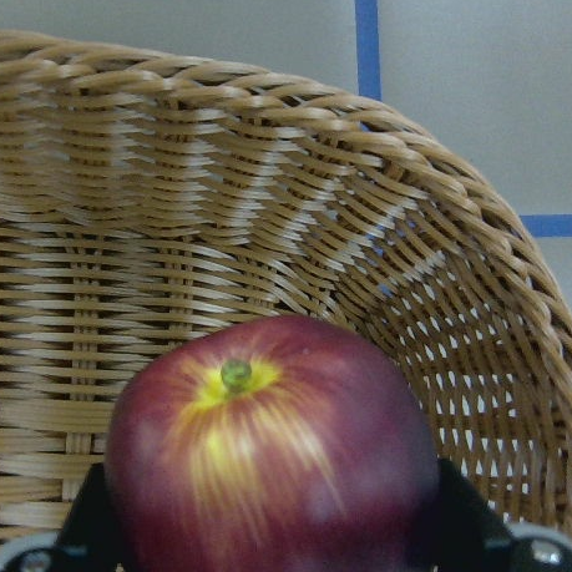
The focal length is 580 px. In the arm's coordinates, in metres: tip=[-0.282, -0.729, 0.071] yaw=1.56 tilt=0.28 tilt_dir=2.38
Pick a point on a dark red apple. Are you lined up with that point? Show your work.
Dark red apple: at (273, 466)
Spot straight below the gripper: (268, 483)
Offset right in the picture ≈ -0.009 m
Offset up in the picture ≈ 0.014 m
Picture right, in the arm's axes = (cos(yaw), sin(yaw)) = (cos(1.56), sin(1.56)) = (0.011, 1.000)
Picture up, in the arm's axes = (-sin(yaw), cos(yaw)) = (-1.000, 0.011)
Move = offset right × picture right + offset up × picture up = -0.009 × (0.011, 1.000) + 0.014 × (-1.000, 0.011) = (-0.014, -0.009) m
Target = tip + move = (-0.282, -0.729) + (-0.014, -0.009) = (-0.296, -0.738) m
Distance to move = √((-0.014)² + (-0.009)²) = 0.017 m
Lined up (within 0.02 m)? 0.017 < 0.02, so yes
